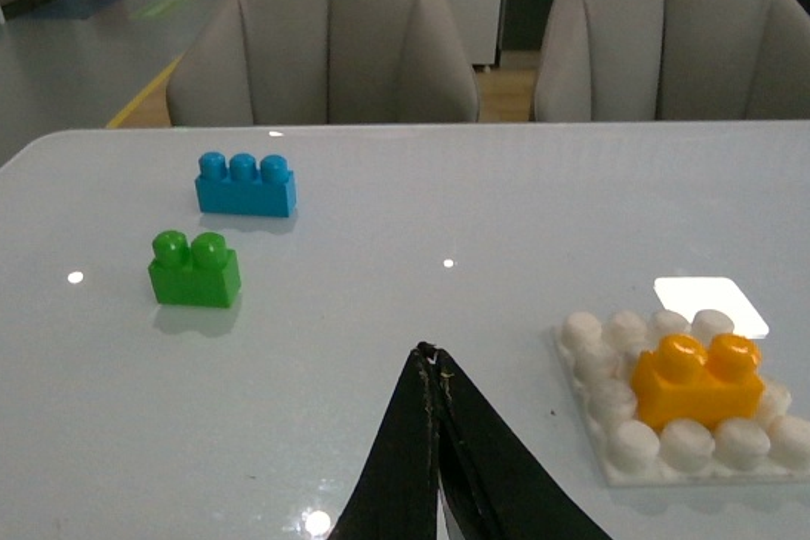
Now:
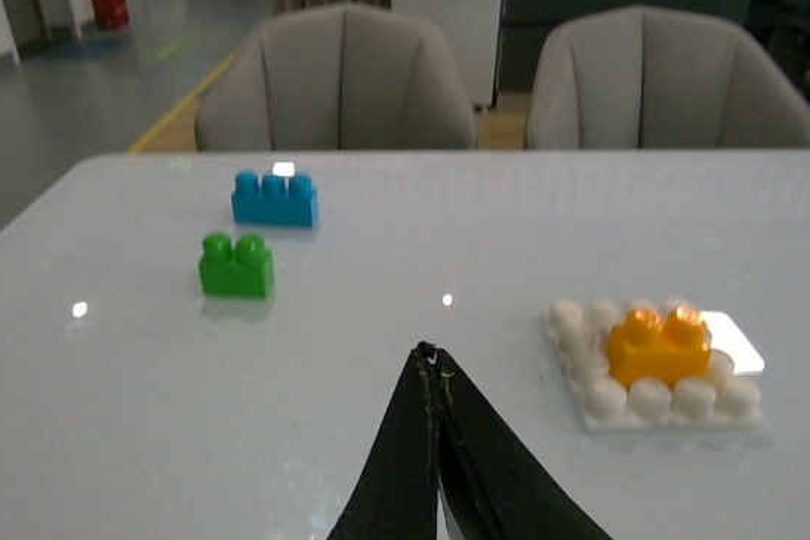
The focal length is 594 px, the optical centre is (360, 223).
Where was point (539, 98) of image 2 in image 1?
[548, 59]
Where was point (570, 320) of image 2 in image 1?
[588, 339]
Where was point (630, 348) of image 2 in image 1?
[662, 382]
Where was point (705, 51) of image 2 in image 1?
[736, 5]
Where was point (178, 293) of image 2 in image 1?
[130, 299]
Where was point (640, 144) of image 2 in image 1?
[659, 108]
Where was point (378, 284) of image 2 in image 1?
[361, 287]
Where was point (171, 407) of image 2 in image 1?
[106, 450]
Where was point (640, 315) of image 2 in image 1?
[677, 345]
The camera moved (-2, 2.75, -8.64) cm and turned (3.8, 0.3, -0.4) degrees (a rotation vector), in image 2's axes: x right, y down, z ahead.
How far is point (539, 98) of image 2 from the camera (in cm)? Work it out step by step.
Match in image 1: (548, 59)
Lens distortion: small
Corrected for the turn = (548, 59) rotated by (-3.8, -0.3, 0.4) degrees = (543, 102)
Disparity in x = 543 - 539 = 4 px, too small to triangulate
Depth: about 98.2 cm
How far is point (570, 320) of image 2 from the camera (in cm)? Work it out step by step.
Match in image 1: (588, 339)
Lens distortion: small
Corrected for the turn = (588, 339) rotated by (-3.8, -0.3, 0.4) degrees = (587, 382)
Disparity in y = 382 - 320 = 62 px
Pixels from centre = 382 - 223 = 159 px
Depth = (focal length * move down - pixels from centre * move ahead) / disparity = (594 * 2.75 - 159 * (-8.64)) / 62 = (1633.5 - (-1373.76)) / 62 = 3007.26 / 62 = 48.5 cm
